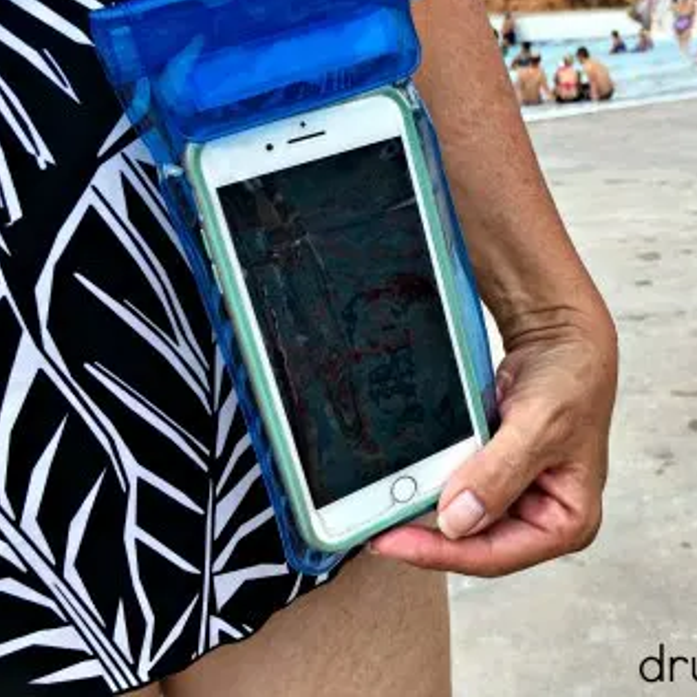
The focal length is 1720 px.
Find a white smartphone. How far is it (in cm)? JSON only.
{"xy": [342, 312], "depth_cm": 62.9}
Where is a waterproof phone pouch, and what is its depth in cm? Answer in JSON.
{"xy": [285, 104], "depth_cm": 60.0}
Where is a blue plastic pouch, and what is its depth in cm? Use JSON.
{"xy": [267, 82], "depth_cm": 59.2}
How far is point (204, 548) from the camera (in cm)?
66.7
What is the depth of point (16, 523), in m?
0.631
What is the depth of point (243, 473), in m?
0.672
